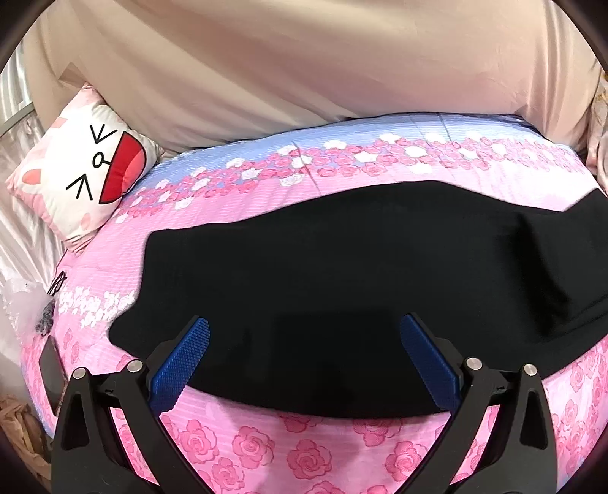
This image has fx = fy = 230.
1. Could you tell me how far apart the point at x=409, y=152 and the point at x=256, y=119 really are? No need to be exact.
I get 31 centimeters.
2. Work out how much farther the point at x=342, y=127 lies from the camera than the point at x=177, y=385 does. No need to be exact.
36 centimeters.
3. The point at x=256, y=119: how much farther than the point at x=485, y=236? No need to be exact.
I'd say 26 centimeters.
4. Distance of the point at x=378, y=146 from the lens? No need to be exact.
Somewhere near 37 centimeters.
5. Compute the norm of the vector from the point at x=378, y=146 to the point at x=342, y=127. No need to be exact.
Estimated: 11 centimeters.
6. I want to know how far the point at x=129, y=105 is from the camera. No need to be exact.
It's 37 centimeters away.
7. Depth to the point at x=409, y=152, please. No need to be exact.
That's 34 centimeters.
